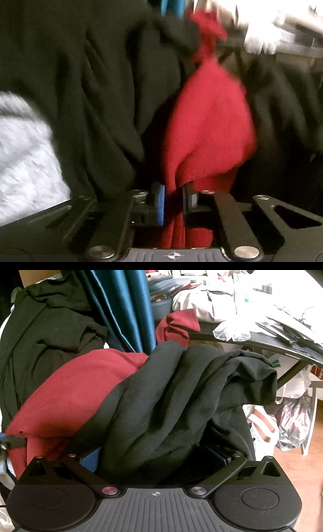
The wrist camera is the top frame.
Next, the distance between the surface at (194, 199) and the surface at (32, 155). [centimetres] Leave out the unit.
10.0

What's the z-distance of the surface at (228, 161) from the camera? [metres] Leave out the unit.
0.191

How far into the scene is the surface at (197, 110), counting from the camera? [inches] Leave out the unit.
8.3

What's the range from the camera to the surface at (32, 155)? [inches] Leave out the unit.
5.4

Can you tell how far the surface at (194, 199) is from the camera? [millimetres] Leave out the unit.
105

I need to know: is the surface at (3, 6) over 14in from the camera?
No

